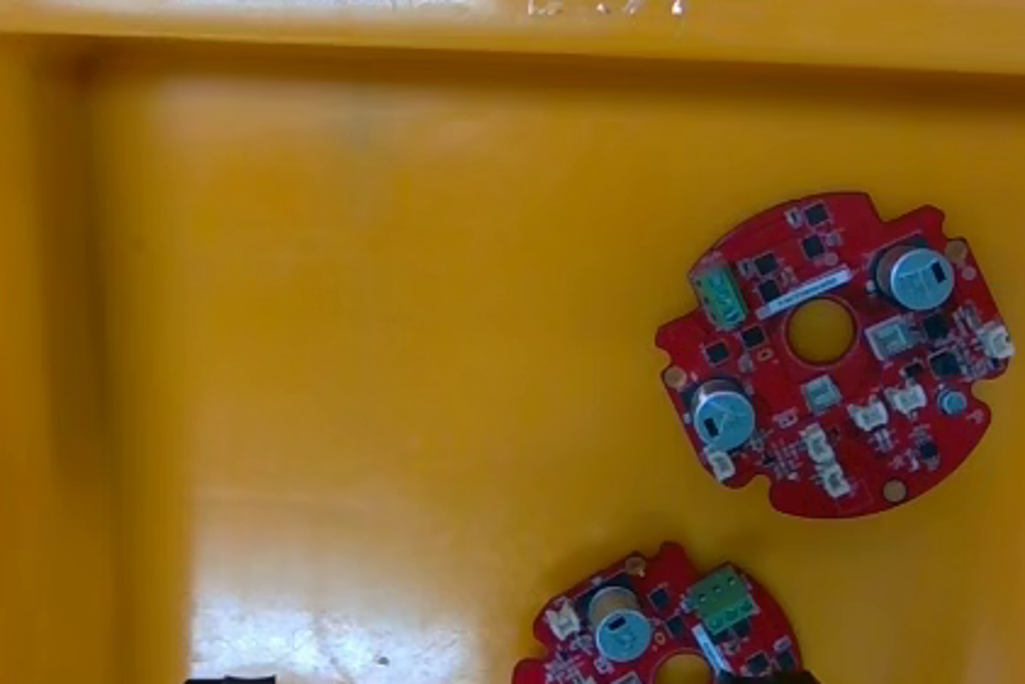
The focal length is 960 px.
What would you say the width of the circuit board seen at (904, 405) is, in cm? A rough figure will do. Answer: 9 centimeters.
